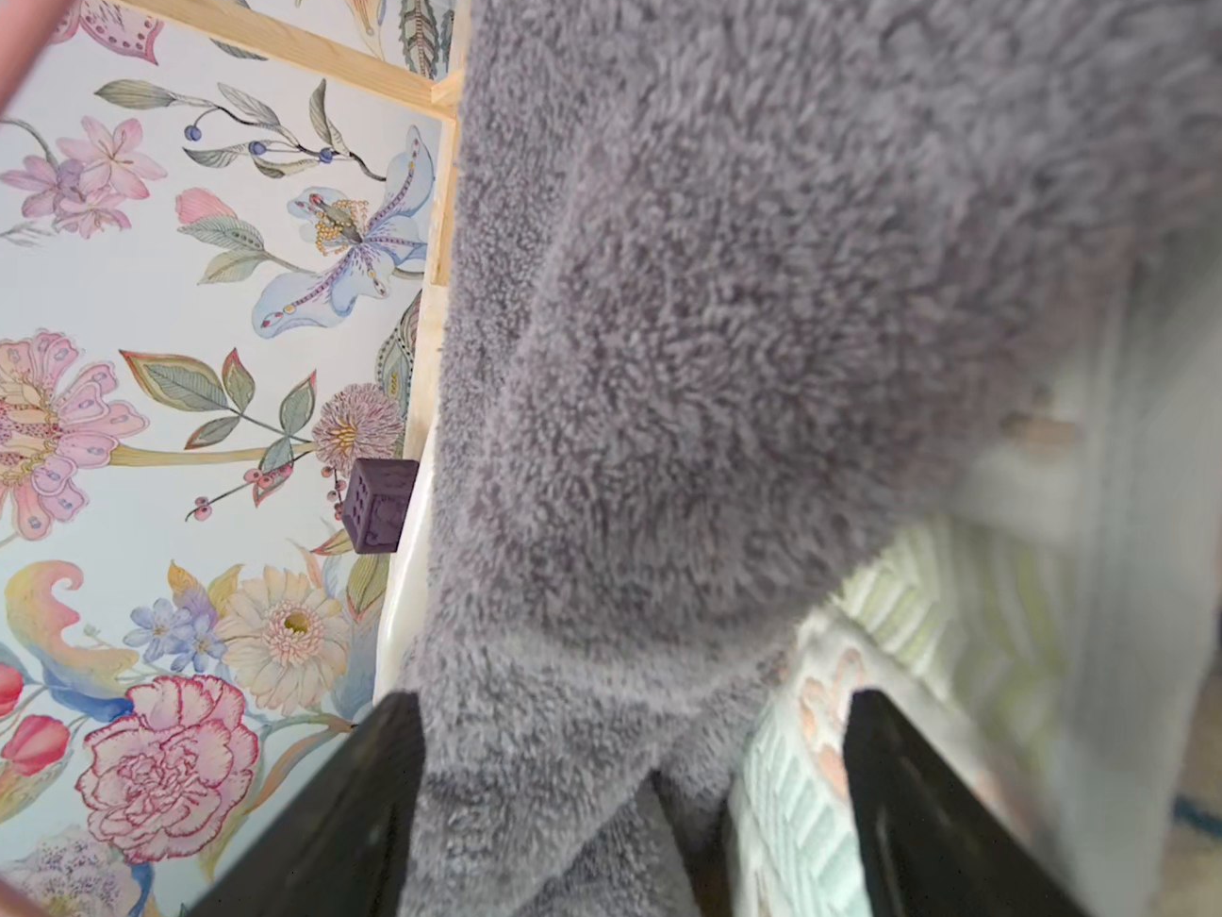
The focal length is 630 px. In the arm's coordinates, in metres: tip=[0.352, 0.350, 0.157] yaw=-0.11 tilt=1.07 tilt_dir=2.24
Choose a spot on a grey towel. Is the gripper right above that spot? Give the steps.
Grey towel: pixel (869, 84)
Spot straight below the gripper: (843, 687)
Offset right in the image ≈ 0.052 m
Offset up in the image ≈ 0.069 m
Image right, in the arm's axes = (cos(yaw), sin(yaw)) = (cos(-0.11), sin(-0.11)) = (0.994, -0.110)
Image up, in the arm's axes = (-sin(yaw), cos(yaw)) = (0.110, 0.994)
Move = offset right × image right + offset up × image up = 0.052 × (0.994, -0.110) + 0.069 × (0.110, 0.994) = (0.059, 0.063) m
Target = tip + move = (0.352, 0.350) + (0.059, 0.063) = (0.411, 0.413) m
Length of the move = √(0.059² + 0.063²) = 0.086 m
Lined up (within 0.02 m)? 0.086 ≥ 0.02, so no
